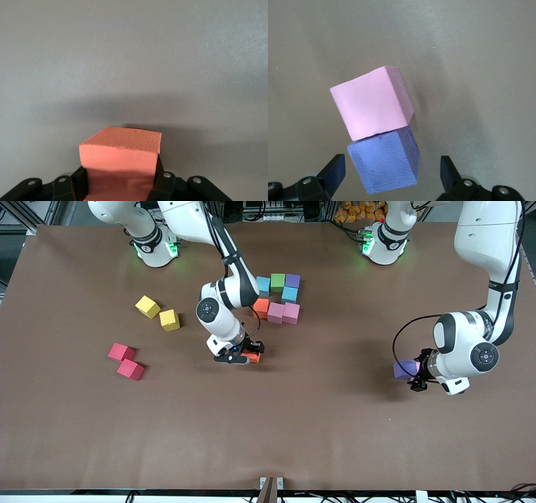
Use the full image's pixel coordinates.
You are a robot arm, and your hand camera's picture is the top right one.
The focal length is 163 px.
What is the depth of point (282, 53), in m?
0.228
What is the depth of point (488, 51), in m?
0.184
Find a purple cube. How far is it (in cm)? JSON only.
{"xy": [385, 161], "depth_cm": 16.6}
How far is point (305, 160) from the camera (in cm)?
25.8
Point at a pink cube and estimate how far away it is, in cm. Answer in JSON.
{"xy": [370, 109], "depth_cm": 15.7}
